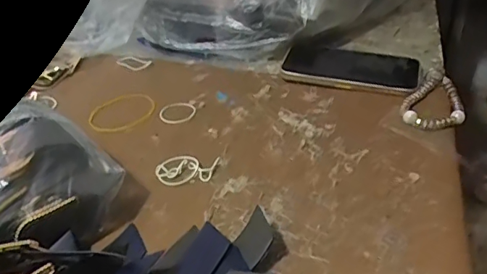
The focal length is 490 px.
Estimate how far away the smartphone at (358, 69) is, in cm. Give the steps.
Edges: (282, 61), (419, 77)
Actual size parallel to the image plane ≈ 16.4 cm
Size in pixels = √((419 − 282)² + (77 − 61)²) = 138 px
Distance from the camera = focal length × actual size ÷ size in pixels = 490 × 16.4 ÷ 138 = 58.2 cm
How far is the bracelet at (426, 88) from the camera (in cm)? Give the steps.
Edges: (399, 111), (464, 111)
Actual size parallel to the image plane ≈ 7.0 cm
Size in pixels = 464 − 399 = 65 px
Distance from the camera = focal length × actual size ÷ size in pixels = 490 × 7.0 ÷ 65 = 52.8 cm
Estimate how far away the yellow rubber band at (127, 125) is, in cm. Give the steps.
Edges: (91, 127), (152, 99)
Actual size parallel to the image plane ≈ 7.5 cm
Size in pixels = √((152 − 91)² + (127 − 99)²) = 67 px
Distance from the camera = focal length × actual size ÷ size in pixels = 490 × 7.5 ÷ 67 = 54.9 cm
